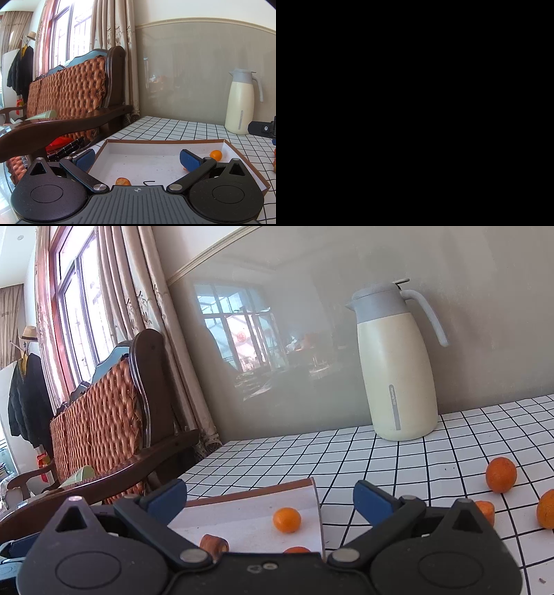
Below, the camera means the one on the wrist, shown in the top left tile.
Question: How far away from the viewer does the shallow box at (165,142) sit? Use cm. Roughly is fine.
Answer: From the lens, the shallow box at (165,142) is about 32 cm away.

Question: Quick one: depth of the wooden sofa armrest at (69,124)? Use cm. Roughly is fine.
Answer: The wooden sofa armrest at (69,124) sits 36 cm from the camera.

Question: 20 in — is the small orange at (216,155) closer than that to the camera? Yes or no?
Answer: Yes.

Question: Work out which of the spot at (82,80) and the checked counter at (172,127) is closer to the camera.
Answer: Between the spot at (82,80) and the checked counter at (172,127), the one that comes first in depth is the checked counter at (172,127).

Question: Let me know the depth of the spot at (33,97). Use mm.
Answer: The estimated depth of the spot at (33,97) from the camera is 1162 mm.

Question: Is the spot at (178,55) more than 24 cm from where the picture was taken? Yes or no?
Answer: Yes.

